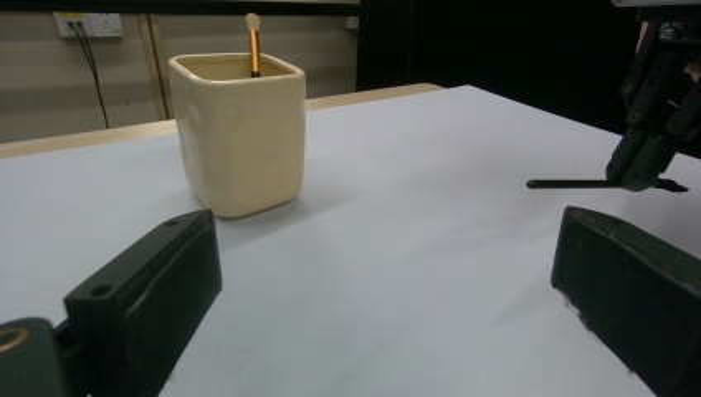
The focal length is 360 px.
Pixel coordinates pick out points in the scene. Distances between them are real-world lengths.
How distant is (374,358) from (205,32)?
1.48 meters

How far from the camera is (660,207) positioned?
36.3cm

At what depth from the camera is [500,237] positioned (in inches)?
11.80

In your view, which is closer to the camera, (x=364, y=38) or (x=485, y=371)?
(x=485, y=371)

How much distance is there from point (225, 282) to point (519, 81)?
1205mm

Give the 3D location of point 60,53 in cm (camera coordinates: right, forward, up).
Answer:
(-89.5, 109.4, 44.5)

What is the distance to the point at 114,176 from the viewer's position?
0.32 meters

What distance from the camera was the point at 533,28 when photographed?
3.537 ft

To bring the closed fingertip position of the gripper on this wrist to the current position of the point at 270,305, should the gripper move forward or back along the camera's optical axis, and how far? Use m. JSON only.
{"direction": "forward", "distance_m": 0.106}

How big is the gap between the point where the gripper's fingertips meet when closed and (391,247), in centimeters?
16.6

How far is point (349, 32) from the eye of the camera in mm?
1810

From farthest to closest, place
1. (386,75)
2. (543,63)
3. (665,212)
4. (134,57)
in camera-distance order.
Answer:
(386,75)
(134,57)
(543,63)
(665,212)

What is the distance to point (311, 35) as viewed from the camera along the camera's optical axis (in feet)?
5.49

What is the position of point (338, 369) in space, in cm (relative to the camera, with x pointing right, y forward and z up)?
(-0.7, 18.8, -9.0)

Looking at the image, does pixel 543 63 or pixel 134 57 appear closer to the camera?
pixel 543 63

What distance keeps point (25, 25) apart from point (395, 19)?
3.920 ft

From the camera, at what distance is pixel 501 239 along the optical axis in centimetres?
29.7

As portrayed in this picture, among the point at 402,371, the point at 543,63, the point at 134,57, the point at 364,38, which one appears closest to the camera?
the point at 402,371

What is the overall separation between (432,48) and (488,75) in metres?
0.29

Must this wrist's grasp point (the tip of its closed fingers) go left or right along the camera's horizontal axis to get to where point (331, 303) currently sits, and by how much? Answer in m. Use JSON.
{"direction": "left", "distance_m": 0.022}

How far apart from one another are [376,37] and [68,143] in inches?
48.92

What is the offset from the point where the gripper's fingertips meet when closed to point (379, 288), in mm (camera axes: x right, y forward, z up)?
(9, 125, -52)

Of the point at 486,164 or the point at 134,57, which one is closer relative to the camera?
the point at 486,164

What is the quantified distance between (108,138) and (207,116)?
287mm

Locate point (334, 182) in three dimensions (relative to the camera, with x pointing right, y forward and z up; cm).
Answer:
(-1.6, 35.0, 1.5)

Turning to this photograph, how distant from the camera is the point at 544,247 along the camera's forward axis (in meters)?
0.29

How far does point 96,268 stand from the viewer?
231 mm
